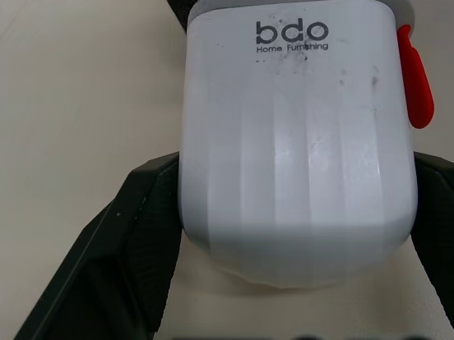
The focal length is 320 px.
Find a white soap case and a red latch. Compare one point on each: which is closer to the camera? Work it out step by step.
White soap case: pixel (296, 134), depth ≈ 7.4 cm
Red latch: pixel (416, 85), depth ≈ 9.7 cm
Compare the depths: 7.4 < 9.7
Closer: white soap case
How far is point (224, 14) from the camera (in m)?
0.088
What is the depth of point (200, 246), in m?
0.077
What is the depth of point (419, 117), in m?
0.098
